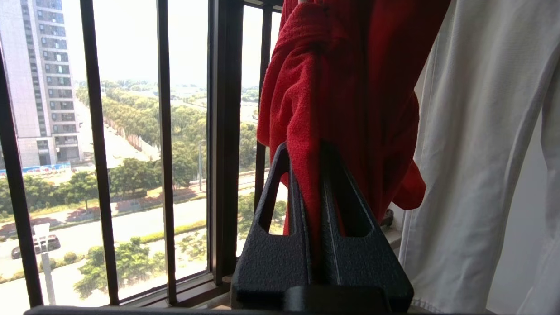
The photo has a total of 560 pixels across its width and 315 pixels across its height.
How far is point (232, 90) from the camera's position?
2.181 ft

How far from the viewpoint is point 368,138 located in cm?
12.5

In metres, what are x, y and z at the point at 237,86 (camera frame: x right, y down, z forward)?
(-0.096, -0.162, 0.670)

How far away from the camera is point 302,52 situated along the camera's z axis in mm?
123

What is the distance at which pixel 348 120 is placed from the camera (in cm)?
11.9

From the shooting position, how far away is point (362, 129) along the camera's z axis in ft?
0.406

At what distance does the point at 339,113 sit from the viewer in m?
0.117

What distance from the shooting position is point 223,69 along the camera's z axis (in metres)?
0.639

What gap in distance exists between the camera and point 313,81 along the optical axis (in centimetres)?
11.4

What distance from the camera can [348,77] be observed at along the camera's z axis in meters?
0.117
